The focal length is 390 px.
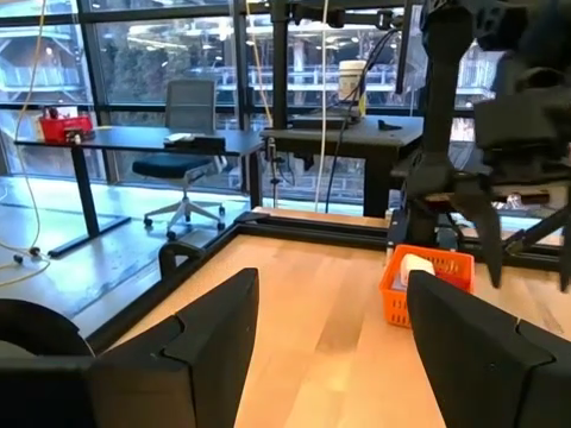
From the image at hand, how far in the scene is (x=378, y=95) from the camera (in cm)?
297.1

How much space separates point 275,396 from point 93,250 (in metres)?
2.684

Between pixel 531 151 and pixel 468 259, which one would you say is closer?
pixel 531 151

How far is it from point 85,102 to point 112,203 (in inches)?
44.65

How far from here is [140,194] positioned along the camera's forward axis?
12.541 feet

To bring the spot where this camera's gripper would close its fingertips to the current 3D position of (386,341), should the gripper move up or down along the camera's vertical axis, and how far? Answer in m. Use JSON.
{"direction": "down", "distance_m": 0.140}

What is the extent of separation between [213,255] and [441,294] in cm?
64.8

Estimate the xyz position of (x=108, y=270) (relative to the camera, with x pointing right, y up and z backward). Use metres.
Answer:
(-1.109, -0.355, -2.434)

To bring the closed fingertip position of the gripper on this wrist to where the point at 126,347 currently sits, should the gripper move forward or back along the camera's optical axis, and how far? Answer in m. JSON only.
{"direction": "back", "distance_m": 0.045}

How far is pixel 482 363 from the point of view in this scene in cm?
6.7

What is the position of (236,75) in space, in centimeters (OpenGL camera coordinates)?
(-44.9, 126.0, -352.2)

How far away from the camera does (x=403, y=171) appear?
1026mm

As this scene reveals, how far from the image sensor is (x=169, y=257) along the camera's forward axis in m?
0.674

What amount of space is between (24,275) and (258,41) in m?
2.519

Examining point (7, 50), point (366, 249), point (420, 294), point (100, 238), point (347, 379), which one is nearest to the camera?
point (420, 294)

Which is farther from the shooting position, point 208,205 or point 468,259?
point 208,205

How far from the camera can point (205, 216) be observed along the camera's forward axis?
322.1 centimetres

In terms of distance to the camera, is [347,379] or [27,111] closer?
[347,379]

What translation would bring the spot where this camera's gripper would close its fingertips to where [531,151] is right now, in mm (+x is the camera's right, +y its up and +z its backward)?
(172, 67, -175)

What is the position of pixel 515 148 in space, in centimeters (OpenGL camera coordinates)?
(17.0, 4.9, -27.9)

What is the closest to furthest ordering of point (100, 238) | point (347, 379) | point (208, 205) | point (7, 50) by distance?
1. point (347, 379)
2. point (100, 238)
3. point (208, 205)
4. point (7, 50)

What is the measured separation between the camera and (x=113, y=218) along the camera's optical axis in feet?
10.498

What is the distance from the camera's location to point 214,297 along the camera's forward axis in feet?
0.280

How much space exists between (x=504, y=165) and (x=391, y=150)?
76.2 centimetres

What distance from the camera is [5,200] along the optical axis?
3650mm

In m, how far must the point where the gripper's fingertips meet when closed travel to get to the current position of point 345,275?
0.542

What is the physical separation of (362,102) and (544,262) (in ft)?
3.202
